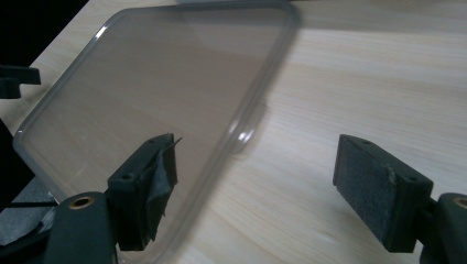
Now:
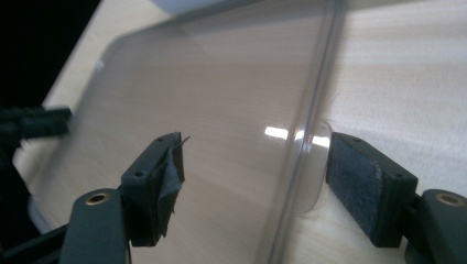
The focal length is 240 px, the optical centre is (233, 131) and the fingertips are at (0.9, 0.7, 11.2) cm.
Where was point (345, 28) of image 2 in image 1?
[296, 38]
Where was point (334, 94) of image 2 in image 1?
[278, 81]
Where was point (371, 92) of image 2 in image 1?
[307, 83]
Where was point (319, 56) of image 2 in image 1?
[274, 54]
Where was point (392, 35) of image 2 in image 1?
[326, 49]
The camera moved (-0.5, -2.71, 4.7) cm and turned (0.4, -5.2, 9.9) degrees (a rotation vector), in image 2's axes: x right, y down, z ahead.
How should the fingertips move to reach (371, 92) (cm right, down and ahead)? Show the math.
Match in image 1: (307, 83)
Lens distortion: small
With the camera's turn undone = (307, 83) rotated by (-0.4, 5.2, -9.9) degrees = (322, 69)
Parallax in x = 322 − 371 = -49 px
Pixels from centre = 322 − 233 = 89 px
Depth = (focal length × move right − pixels from centre × move ahead) ÷ parallax = (240 × (-0.5) − 89 × 4.7) ÷ (-49) = (-120 − 418.3) ÷ (-49) = -538.3 ÷ (-49) = 11.0 cm
Right of the camera = (x − centre x) × depth ÷ focal length = (371 − 233) × 11.0 ÷ 240 = 6.3 cm
Down from the camera = (y − centre y) × depth ÷ focal length = (92 − 131) × 11.0 ÷ 240 = -1.8 cm
From the fingertips = (right, down, depth) − fingertips = (6.3, -1.8, 11.0) − (0.9, 0.7, 11.2) = (5.4, -2.5, -0.2) cm
Between the fingers? no
